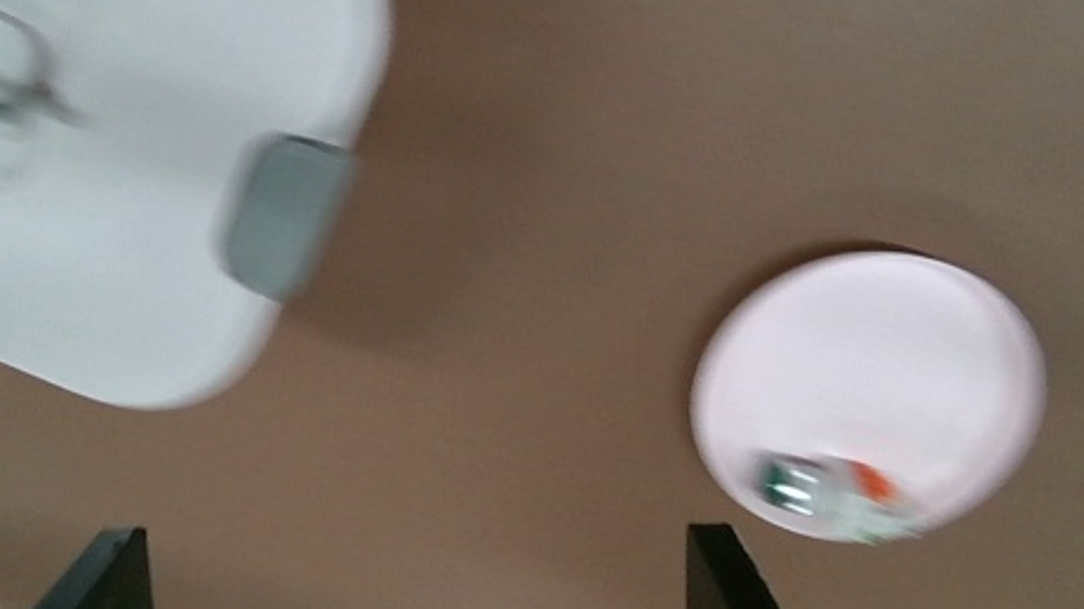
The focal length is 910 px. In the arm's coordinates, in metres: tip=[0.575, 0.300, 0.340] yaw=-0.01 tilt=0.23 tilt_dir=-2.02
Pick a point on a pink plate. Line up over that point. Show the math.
Pink plate: pixel (871, 391)
Where the gripper would land: (513, 115)
Gap right in the image ≈ 0.209 m
Gap up in the image ≈ -0.161 m
Image right, in the arm's axes = (cos(yaw), sin(yaw)) = (cos(-0.01), sin(-0.01)) = (1.000, -0.010)
Image up, in the arm's axes = (-sin(yaw), cos(yaw)) = (0.010, 1.000)
Move = gap right × image right + gap up × image up = 0.209 × (1.000, -0.010) + (-0.161) × (0.010, 1.000) = (0.207, -0.163) m
Target = tip + move = (0.575, 0.300) + (0.207, -0.163) = (0.782, 0.137) m
Length of the move = √(0.207² + (-0.163)²) = 0.263 m
Lined up to begin with (within 0.02 m)? 0.263 ≥ 0.02, so no
